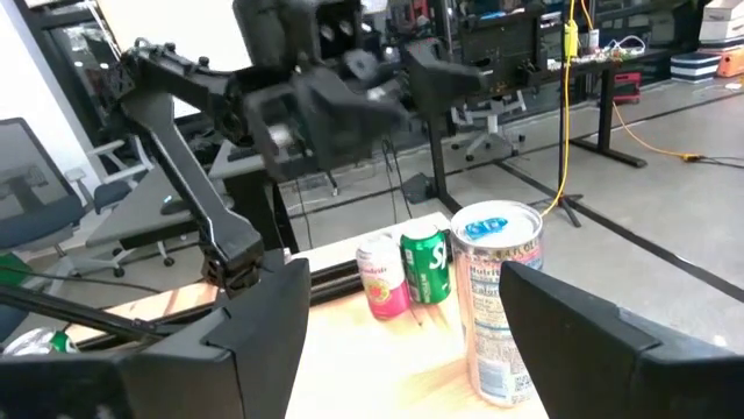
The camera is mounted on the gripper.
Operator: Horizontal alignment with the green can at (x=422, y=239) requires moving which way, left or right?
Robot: Should be right.
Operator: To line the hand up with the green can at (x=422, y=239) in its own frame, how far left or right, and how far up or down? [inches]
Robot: It's 2.0 inches to the right and 6.8 inches down.
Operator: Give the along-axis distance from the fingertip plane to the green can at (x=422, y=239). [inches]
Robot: I'd say 15.4 inches.
